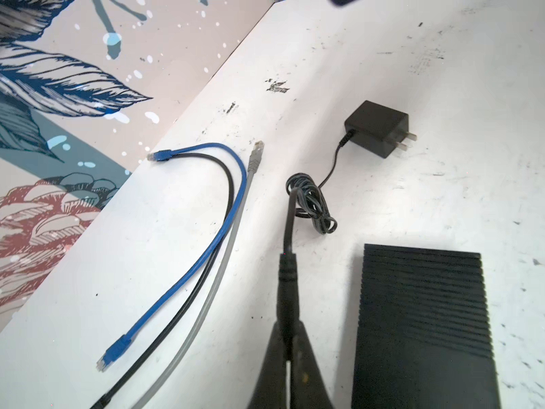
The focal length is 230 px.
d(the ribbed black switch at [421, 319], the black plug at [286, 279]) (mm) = 98
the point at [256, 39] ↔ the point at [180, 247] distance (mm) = 455
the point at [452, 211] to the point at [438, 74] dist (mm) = 157
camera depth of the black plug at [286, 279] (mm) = 82
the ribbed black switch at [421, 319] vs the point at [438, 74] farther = point at [438, 74]
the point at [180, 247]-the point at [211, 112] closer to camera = point at [180, 247]
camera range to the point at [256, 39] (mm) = 508
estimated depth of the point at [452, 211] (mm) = 167
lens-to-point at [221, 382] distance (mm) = 190
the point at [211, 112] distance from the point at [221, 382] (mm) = 388
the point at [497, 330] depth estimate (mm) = 127
